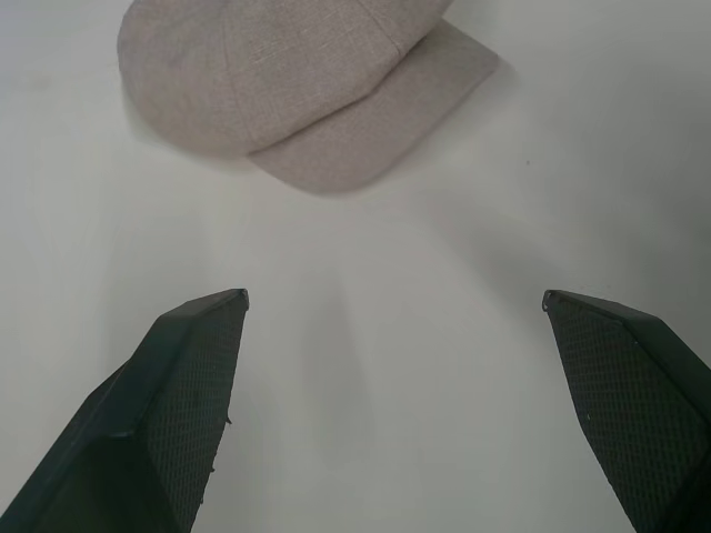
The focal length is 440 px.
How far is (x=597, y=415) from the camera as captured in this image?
8.2 cm

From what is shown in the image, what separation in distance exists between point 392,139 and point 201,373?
0.178m

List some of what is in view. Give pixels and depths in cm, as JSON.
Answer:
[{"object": "cap", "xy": [290, 89], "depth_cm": 20.6}]

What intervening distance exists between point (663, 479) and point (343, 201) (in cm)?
18.7

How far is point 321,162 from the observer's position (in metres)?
0.229

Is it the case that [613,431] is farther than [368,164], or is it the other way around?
[368,164]

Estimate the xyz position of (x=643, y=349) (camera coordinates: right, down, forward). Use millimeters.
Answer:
(46, 13, 69)

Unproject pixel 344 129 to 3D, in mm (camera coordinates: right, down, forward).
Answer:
(-5, -71, 223)

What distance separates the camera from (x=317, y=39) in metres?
0.199

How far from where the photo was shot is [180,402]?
0.066 m

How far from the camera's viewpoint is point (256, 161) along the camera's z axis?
0.778ft

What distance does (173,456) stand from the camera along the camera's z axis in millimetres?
64

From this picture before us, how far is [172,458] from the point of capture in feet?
0.208

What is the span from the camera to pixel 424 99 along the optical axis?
0.745 feet

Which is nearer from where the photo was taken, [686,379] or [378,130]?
[686,379]

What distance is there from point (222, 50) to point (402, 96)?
3.57 inches

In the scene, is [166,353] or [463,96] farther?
[463,96]
